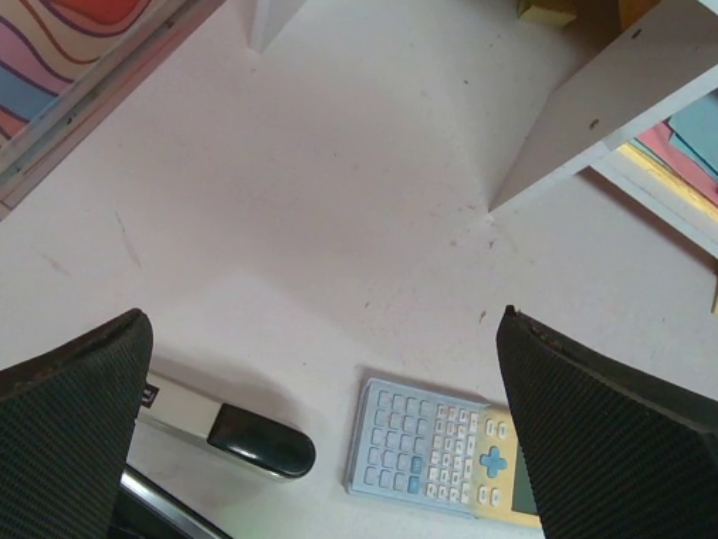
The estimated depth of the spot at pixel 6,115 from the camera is 401 mm.
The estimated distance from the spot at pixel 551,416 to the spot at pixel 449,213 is 365 mm.
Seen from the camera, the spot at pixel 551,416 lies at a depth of 115 mm.
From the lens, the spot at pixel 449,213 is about 470 mm away.
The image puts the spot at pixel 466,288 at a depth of 457 mm.
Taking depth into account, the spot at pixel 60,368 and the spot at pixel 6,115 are 393 mm apart.
